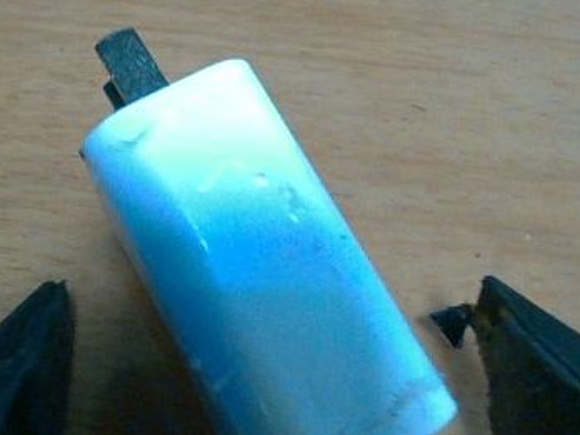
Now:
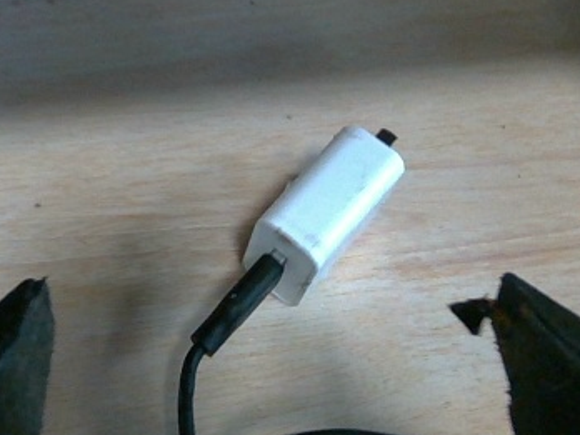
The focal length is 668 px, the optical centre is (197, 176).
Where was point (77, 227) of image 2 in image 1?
out of view
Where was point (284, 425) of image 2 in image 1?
out of view
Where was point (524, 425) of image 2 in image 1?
on the gripper
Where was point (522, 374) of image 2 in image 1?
on the gripper
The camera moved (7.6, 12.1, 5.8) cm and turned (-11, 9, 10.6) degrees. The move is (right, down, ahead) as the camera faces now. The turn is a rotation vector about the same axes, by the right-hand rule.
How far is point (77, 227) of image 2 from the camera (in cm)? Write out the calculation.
Same point in image 1: out of view, so can't triangulate
Depth ≈ 22.3 cm
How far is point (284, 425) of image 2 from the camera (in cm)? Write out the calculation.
Same point in image 1: out of view, so can't triangulate
Depth ≈ 20.1 cm
